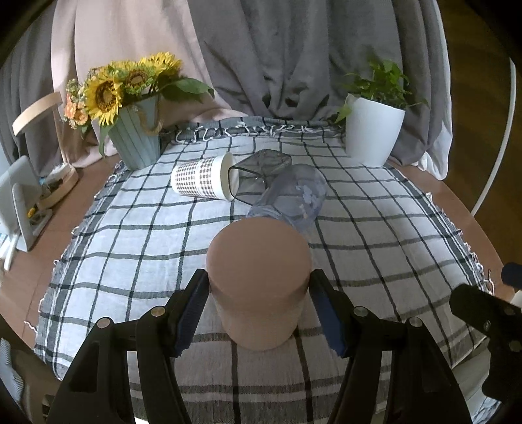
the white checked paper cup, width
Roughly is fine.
Roughly 59 millimetres.

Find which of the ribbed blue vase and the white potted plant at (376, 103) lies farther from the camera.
My answer is the ribbed blue vase.

